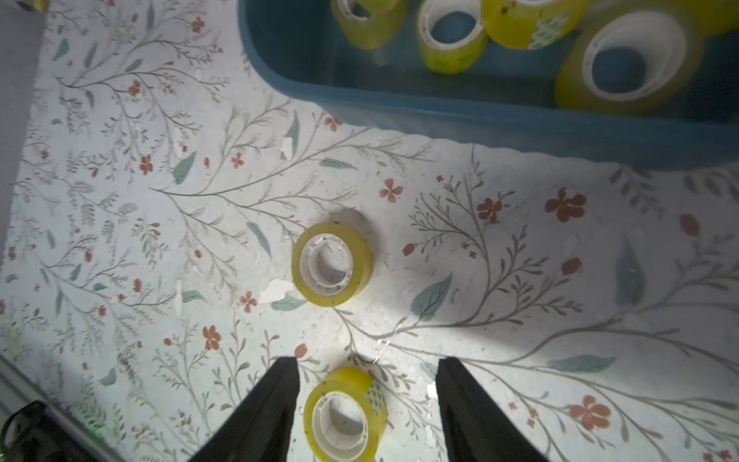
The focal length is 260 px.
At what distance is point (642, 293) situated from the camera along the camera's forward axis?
0.405 feet

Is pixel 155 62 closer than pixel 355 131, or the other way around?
pixel 355 131

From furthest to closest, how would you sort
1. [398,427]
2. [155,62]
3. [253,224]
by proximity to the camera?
[155,62]
[253,224]
[398,427]

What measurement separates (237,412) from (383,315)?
4.15 inches

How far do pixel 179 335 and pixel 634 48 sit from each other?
346 mm

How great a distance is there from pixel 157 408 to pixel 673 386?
0.348 meters

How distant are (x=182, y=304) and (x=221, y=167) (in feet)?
0.377

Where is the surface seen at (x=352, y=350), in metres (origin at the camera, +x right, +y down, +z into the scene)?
(-0.009, 0.076, 0.170)

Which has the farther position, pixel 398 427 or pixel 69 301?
pixel 69 301

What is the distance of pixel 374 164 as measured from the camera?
171 mm

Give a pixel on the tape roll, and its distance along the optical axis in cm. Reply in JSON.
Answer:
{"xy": [345, 416], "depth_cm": 17.0}

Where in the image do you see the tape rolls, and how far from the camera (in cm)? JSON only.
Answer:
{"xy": [331, 264], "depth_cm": 17.7}

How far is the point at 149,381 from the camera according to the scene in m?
0.229

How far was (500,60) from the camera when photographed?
0.146 m

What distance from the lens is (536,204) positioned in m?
0.139

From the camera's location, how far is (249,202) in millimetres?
203

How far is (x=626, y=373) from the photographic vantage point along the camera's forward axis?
12.4cm

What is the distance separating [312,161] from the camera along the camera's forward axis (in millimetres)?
186

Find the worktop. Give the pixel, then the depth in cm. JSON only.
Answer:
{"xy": [520, 280], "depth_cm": 14.0}

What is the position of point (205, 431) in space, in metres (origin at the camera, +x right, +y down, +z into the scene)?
(-0.128, 0.153, 0.206)
